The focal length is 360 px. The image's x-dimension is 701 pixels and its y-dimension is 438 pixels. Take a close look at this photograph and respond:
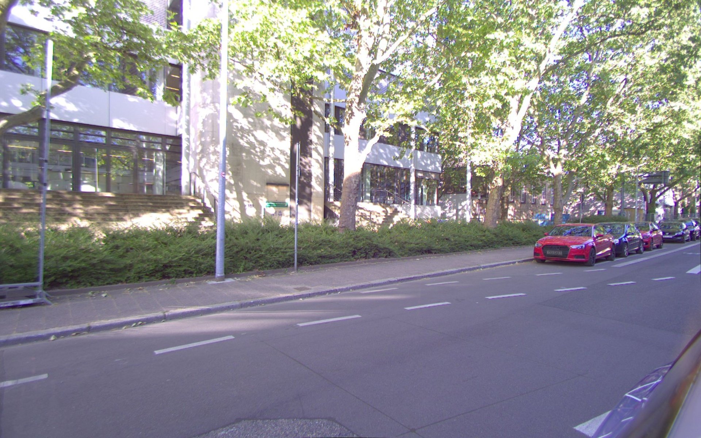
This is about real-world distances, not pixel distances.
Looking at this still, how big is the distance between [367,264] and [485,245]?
7.26 meters

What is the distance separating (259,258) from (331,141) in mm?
13513

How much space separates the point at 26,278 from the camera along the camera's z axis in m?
6.14

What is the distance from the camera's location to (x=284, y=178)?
18283 mm

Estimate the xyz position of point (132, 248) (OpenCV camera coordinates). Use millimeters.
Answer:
(-4679, 713, 7957)

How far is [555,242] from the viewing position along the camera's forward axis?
40.6 feet

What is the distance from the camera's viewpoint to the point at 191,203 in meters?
15.6

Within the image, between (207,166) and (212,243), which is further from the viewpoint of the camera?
(207,166)

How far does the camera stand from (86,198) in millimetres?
13510

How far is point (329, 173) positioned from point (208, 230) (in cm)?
1241

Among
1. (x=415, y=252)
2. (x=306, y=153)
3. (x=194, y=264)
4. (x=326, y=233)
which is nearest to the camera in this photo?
(x=194, y=264)

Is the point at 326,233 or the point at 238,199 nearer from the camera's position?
the point at 326,233

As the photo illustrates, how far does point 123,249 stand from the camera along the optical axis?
25.4 ft

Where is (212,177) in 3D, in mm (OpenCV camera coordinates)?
(-6077, -1636, 16492)

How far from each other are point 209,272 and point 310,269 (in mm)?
2557

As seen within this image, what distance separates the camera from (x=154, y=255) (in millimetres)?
7431

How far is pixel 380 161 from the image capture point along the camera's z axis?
2948 cm

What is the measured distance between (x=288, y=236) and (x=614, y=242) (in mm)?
12228

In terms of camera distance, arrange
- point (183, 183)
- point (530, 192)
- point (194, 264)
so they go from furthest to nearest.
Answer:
point (530, 192), point (183, 183), point (194, 264)

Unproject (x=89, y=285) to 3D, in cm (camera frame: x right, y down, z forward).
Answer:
(-472, 126, 668)

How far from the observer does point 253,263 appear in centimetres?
883

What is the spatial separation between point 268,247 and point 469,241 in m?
9.15

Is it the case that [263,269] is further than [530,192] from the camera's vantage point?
No
